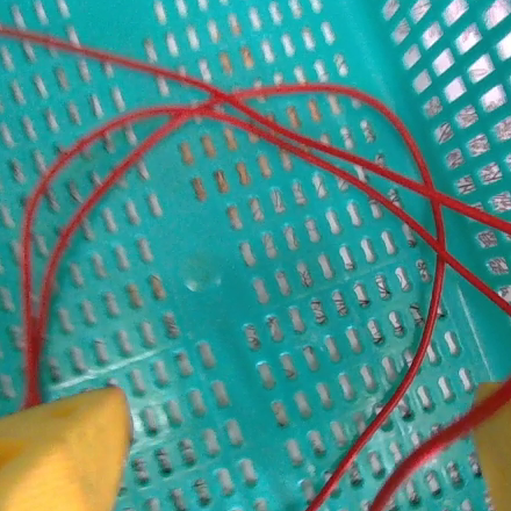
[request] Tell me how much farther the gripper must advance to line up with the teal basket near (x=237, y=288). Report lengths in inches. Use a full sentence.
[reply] The along-axis distance from the fingertips to the teal basket near (x=237, y=288) works out to 3.1 inches.
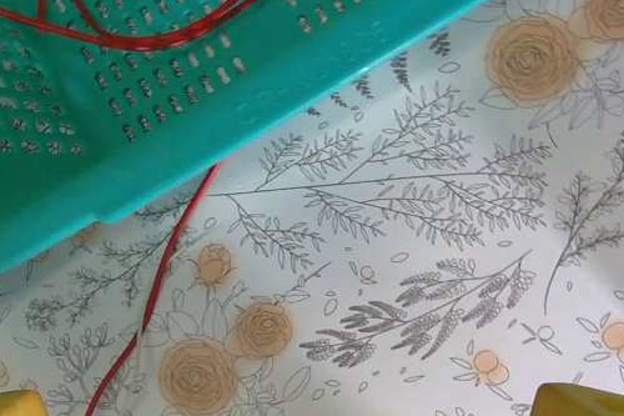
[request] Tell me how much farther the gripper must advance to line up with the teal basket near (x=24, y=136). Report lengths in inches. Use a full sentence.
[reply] The along-axis distance from the fingertips to the teal basket near (x=24, y=136) works out to 5.0 inches.
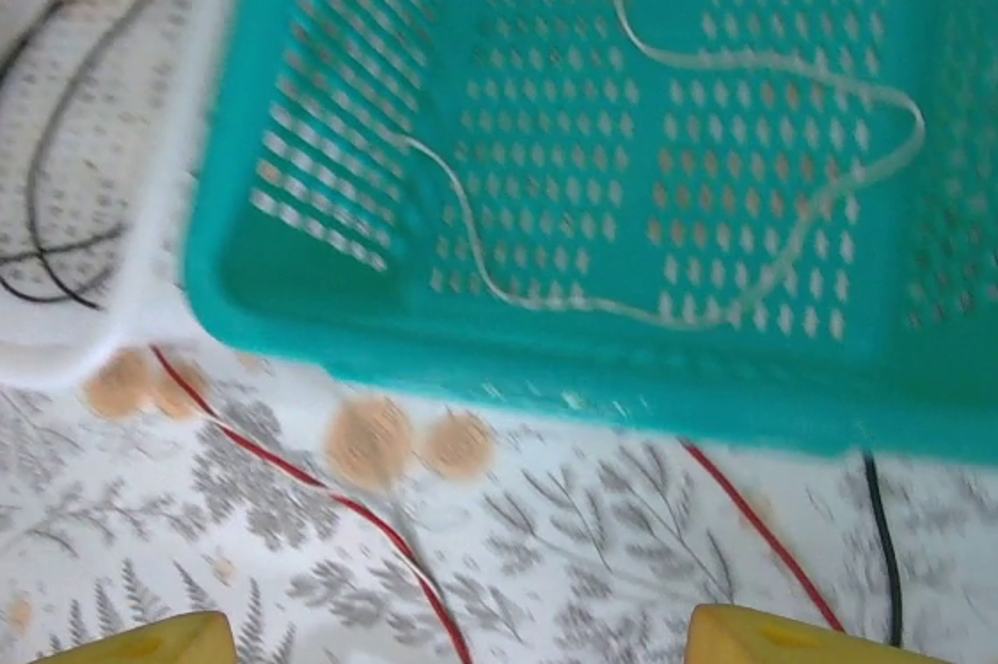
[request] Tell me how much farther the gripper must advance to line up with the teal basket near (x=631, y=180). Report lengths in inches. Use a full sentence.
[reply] The along-axis distance from the fingertips to the teal basket near (x=631, y=180) works out to 9.0 inches.
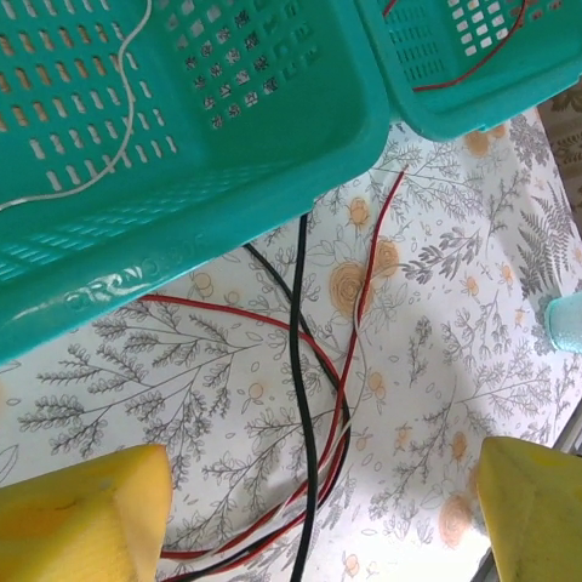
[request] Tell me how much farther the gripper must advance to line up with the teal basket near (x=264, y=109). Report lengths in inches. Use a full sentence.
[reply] The along-axis distance from the fingertips to the teal basket near (x=264, y=109) works out to 6.9 inches.
